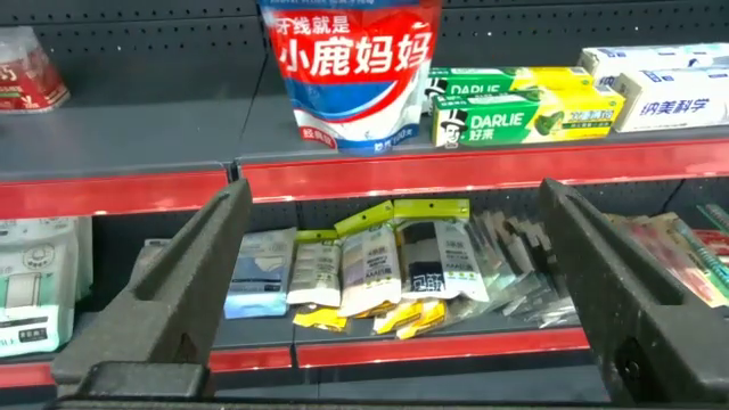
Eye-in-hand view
### Estimate how far the surface at (525,63) lies from the pouch @ (350,68) in the physical scene. Measure in cm. Answer in JSON.
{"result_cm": 35.8}

